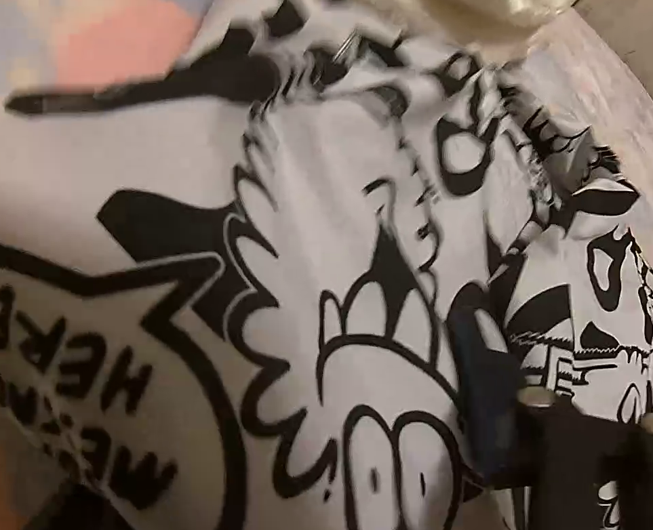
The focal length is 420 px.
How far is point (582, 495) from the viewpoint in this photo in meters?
0.05

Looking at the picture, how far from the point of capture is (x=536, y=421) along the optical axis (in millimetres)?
71

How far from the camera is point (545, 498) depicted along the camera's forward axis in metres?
0.05

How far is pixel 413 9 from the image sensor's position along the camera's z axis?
208mm

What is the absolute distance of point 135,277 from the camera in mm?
67

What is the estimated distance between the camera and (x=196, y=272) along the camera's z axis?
0.244 feet

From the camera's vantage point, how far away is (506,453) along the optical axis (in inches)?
2.86

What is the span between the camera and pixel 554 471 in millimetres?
56

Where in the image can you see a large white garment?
[285,295]
